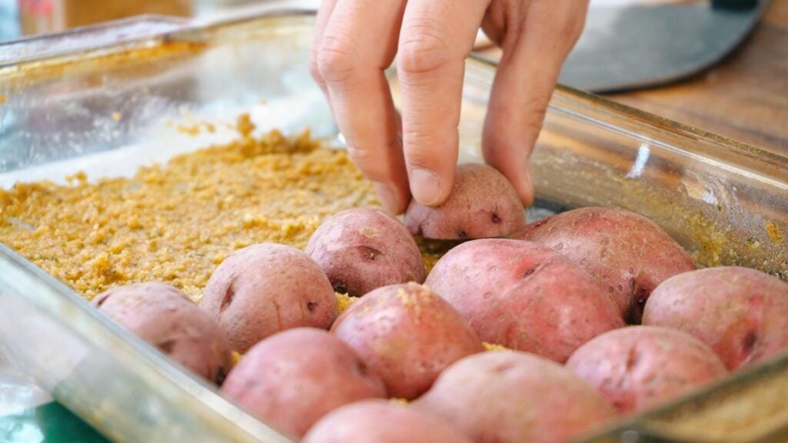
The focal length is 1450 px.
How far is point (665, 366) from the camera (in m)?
0.465
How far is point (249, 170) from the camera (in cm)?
73.2
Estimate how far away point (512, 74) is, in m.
0.648
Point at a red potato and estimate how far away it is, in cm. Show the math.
Position in the image: (523, 295)
Endpoints: (435, 265), (619, 327)
Size in the image = sqrt((619 - 435)**2 + (327 - 265)**2) = 194 px
Physical size ~ 7.0 cm
Distance from the camera = focal length * physical size / size in the image = 1450 * 7.0 / 194 = 52.3 cm
